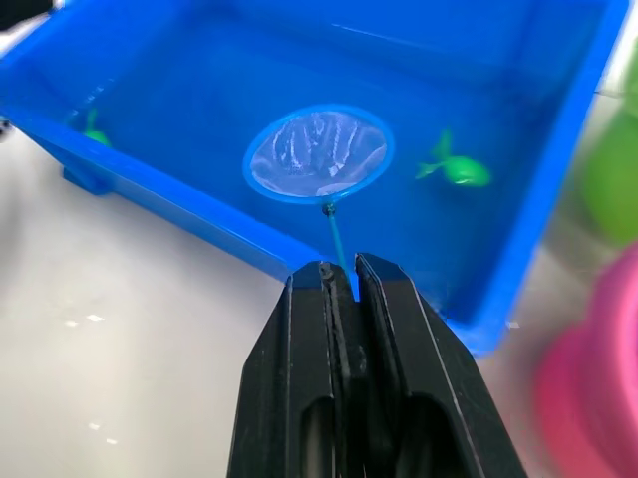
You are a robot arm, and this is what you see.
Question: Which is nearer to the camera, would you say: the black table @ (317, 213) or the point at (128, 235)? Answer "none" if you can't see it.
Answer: none

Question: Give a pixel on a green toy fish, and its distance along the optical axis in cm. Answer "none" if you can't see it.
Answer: (457, 169), 20.9 cm

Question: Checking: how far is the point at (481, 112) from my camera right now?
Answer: 23.4 cm.

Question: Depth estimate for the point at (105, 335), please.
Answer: 21.6 cm or so.

